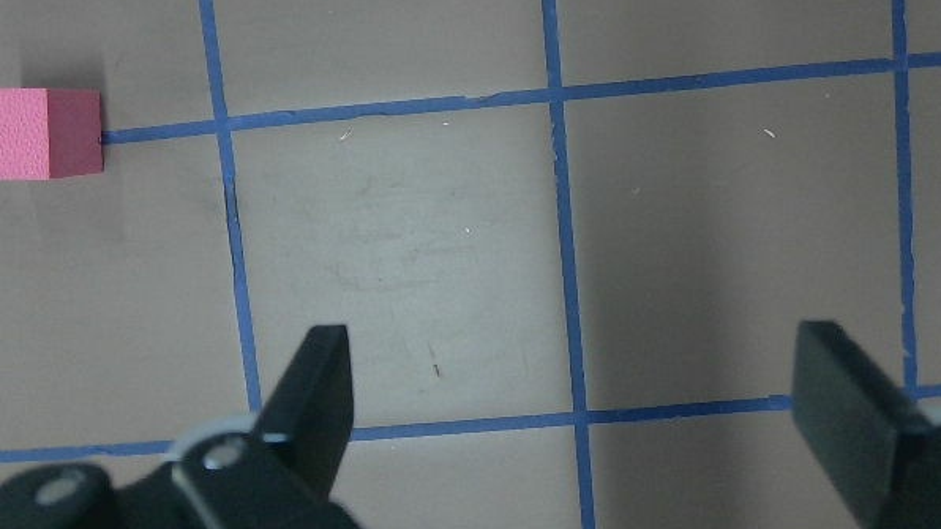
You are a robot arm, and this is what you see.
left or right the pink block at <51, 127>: Left.
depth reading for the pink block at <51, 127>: 47.5 cm.
